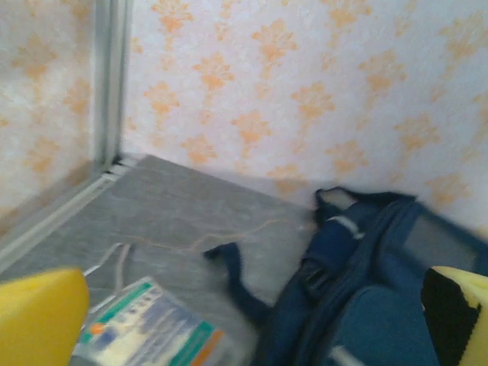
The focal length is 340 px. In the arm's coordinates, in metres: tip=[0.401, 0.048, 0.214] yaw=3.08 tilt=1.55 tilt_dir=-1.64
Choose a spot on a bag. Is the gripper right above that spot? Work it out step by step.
Bag: at (350, 303)
Spot straight below the gripper: below the picture
Offset right in the picture: about 0.114 m
Offset up in the picture: about 0.130 m
Picture right, in the arm's axes = (cos(yaw), sin(yaw)) = (cos(3.08), sin(3.08)) = (-0.998, 0.062)
Picture up, in the arm's axes = (-sin(yaw), cos(yaw)) = (-0.062, -0.998)
Move = offset right * picture right + offset up * picture up = 0.114 * (-0.998, 0.062) + 0.130 * (-0.062, -0.998) = (-0.122, -0.123) m
Goal = tip + move = (0.401, 0.048) + (-0.122, -0.123) = (0.279, -0.075) m
Distance to move = sqrt((-0.122)^2 + (-0.123)^2) = 0.173 m
Lined up (within 0.02 m)? 0.173 >= 0.02, so no
